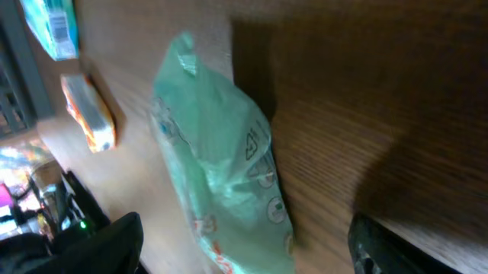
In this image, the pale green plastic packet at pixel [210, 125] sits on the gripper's left.
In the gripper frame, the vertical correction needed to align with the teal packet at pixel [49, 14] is 8.0 centimetres up.
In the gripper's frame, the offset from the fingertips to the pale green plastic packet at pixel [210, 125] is 1.2 centimetres left, 3.5 centimetres up and 1.8 centimetres forward.
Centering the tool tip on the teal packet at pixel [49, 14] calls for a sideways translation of 17.4 centimetres left.
